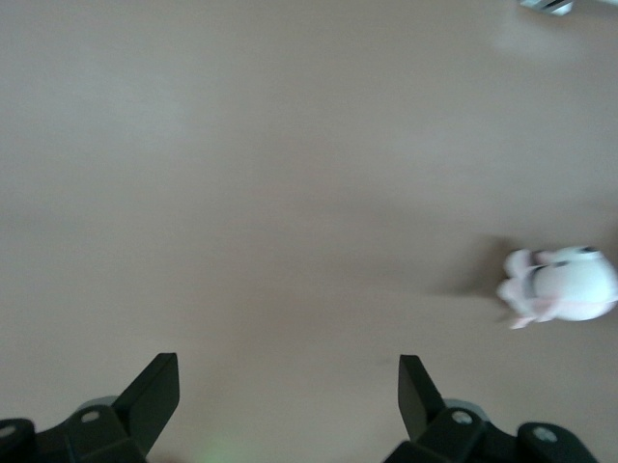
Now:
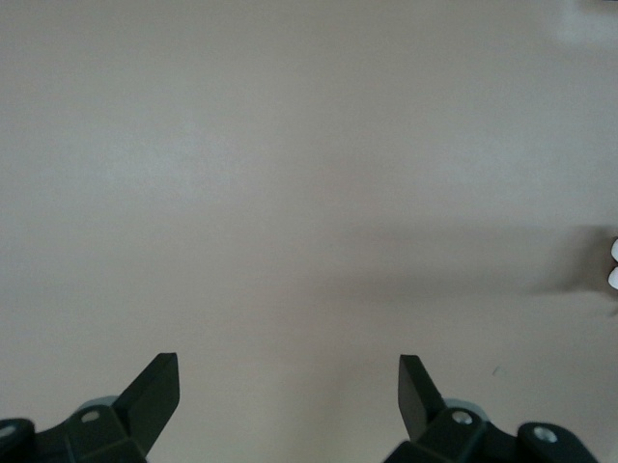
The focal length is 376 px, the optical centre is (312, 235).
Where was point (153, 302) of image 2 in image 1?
[31, 257]
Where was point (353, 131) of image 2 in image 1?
[269, 105]
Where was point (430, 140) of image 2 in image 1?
[348, 127]
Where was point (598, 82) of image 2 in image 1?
[520, 95]
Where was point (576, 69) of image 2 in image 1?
[503, 79]
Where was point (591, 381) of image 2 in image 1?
[469, 379]
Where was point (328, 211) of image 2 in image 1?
[233, 186]
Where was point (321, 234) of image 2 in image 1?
[223, 209]
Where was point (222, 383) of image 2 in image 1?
[104, 348]
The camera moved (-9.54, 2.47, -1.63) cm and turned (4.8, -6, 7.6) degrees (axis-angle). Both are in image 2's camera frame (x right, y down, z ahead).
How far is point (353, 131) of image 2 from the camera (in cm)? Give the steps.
In image 1: (269, 105)
Lens distortion: small
With the camera's turn undone = (269, 105) rotated by (-4.8, 6, -7.6) degrees = (295, 144)
Disparity in x = 295 - 353 = -58 px
Pixels from centre = 295 - 312 = -17 px
Depth = (focal length · move right - pixels from centre · move ahead) / disparity = (376 · (-9.54) - (-17) · (-1.63)) / (-58) = (-3587.04 - 27.71) / (-58) = -3614.75 / (-58) = 62.3 cm
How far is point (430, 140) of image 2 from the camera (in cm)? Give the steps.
In image 1: (348, 127)
Lens distortion: small
With the camera's turn undone = (348, 127) rotated by (-4.8, 6, -7.6) degrees = (374, 153)
Disparity in x = 374 - 430 = -56 px
Pixels from centre = 374 - 312 = 62 px
Depth = (focal length · move right - pixels from centre · move ahead) / disparity = (376 · (-9.54) - 62 · (-1.63)) / (-56) = (-3587.04 - (-101.06)) / (-56) = -3485.98 / (-56) = 62.2 cm
